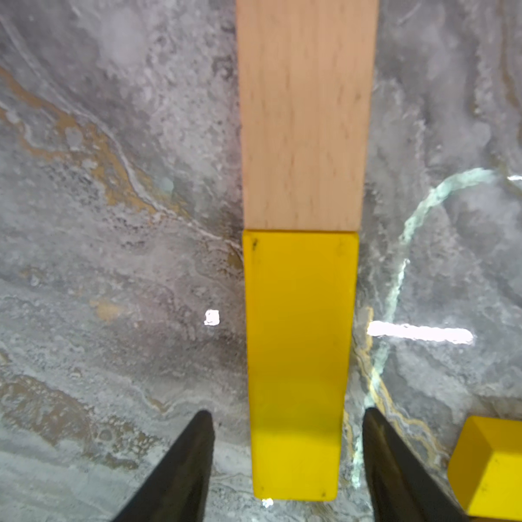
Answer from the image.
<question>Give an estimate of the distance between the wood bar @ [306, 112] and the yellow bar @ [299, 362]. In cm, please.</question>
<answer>6.2</answer>
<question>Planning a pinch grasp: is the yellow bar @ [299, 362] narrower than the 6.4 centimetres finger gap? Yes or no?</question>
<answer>yes</answer>
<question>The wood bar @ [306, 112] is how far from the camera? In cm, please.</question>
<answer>6.5</answer>
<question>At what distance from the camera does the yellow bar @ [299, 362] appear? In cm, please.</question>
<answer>8.5</answer>
